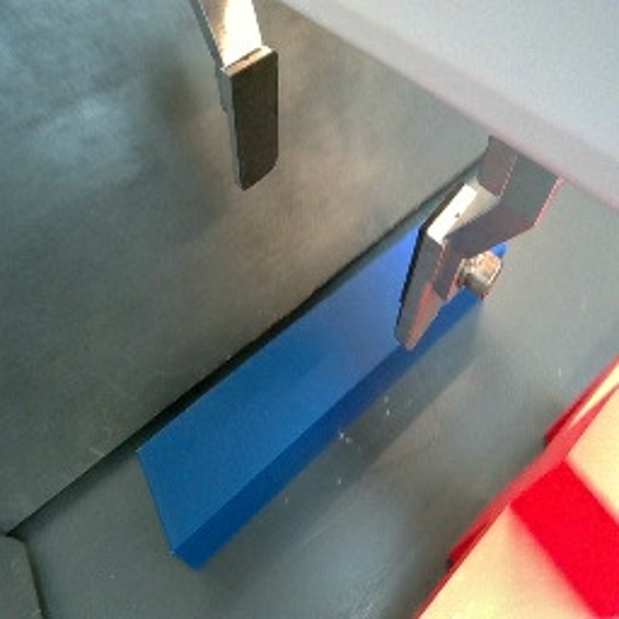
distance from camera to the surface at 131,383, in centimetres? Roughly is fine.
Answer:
19 centimetres
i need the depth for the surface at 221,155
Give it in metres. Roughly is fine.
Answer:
0.20 metres
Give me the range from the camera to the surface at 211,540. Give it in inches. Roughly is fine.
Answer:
6 inches
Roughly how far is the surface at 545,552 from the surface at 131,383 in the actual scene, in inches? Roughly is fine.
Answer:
7 inches
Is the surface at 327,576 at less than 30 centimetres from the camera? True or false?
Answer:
true
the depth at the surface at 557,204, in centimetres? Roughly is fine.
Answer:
27 centimetres
